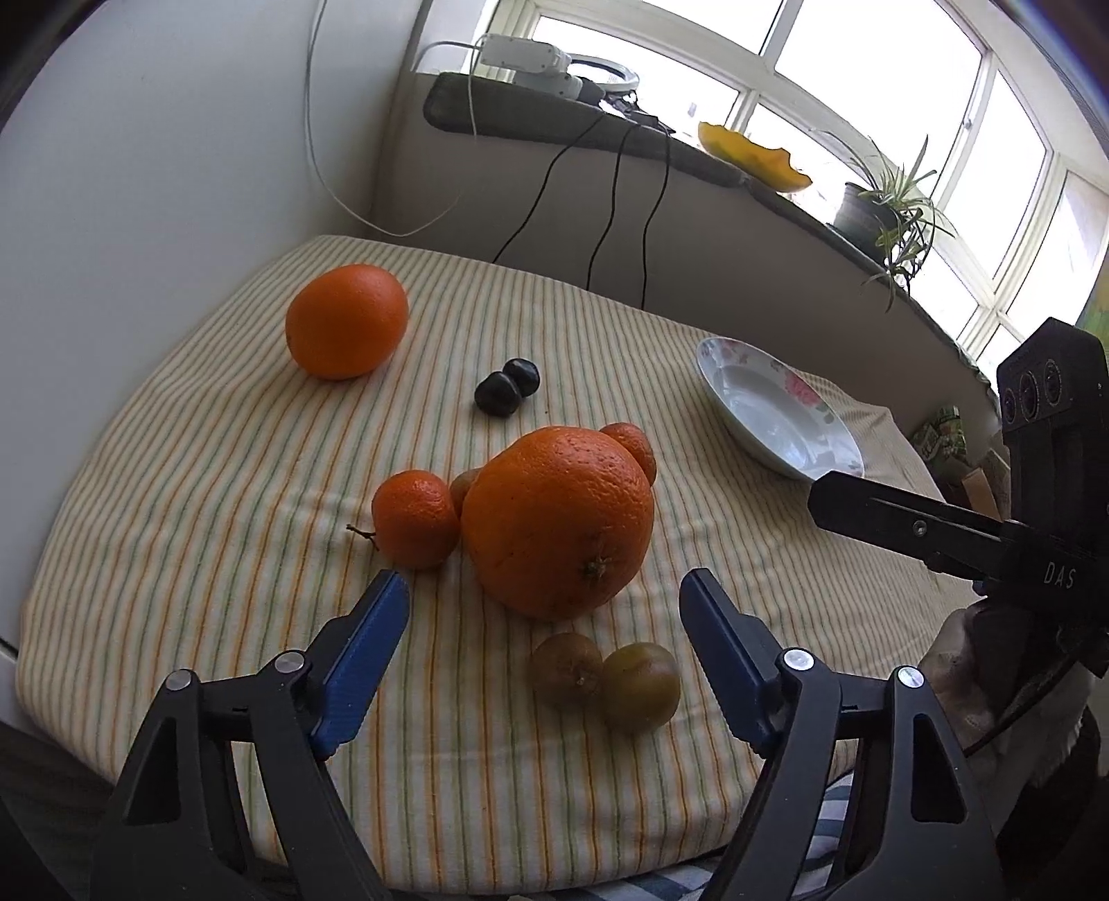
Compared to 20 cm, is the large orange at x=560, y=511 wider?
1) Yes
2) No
2)
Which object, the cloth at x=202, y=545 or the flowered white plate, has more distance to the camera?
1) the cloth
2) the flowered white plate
2)
